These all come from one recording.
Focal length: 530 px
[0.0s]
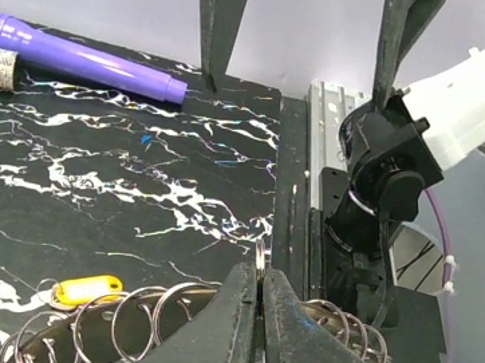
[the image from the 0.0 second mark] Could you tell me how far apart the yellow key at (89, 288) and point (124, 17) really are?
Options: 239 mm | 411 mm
411 mm
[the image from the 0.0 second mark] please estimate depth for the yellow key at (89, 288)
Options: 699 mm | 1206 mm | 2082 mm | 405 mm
405 mm
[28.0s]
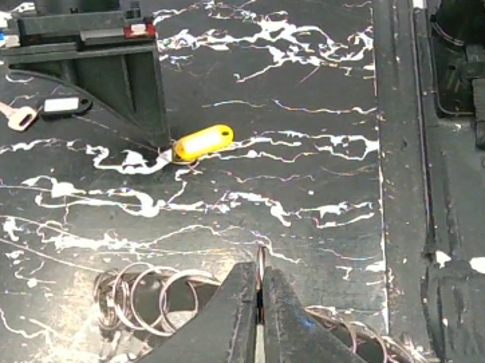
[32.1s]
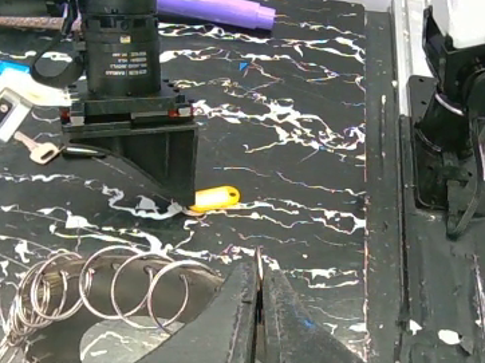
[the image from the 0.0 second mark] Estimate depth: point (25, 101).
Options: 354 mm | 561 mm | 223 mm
561 mm
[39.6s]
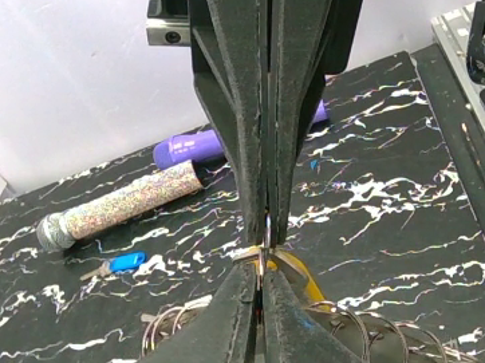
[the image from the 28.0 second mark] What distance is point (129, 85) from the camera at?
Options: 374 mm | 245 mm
374 mm
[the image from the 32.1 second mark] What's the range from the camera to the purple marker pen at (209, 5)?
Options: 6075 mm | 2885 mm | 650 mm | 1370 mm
650 mm
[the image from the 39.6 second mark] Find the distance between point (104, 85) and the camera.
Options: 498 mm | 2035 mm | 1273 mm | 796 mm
796 mm
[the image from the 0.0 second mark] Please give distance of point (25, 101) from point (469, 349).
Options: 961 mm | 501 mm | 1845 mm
501 mm
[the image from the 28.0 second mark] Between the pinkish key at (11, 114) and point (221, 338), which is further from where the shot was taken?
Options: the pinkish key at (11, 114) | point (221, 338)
the pinkish key at (11, 114)
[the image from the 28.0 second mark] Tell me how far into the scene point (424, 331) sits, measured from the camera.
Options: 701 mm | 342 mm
342 mm
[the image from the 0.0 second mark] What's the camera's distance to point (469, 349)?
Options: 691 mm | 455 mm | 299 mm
455 mm
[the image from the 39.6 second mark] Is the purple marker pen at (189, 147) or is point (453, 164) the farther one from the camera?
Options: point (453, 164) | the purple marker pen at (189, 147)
the purple marker pen at (189, 147)
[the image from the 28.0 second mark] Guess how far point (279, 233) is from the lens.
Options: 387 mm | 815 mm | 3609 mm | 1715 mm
387 mm
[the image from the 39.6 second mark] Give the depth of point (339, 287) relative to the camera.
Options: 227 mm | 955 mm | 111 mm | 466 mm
466 mm
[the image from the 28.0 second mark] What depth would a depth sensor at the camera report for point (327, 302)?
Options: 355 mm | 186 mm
355 mm
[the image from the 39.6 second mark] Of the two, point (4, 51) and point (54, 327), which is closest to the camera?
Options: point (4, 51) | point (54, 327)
point (54, 327)
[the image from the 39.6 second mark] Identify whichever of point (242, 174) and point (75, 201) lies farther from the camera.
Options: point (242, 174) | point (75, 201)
point (75, 201)
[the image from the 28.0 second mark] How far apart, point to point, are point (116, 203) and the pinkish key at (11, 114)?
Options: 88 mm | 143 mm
143 mm
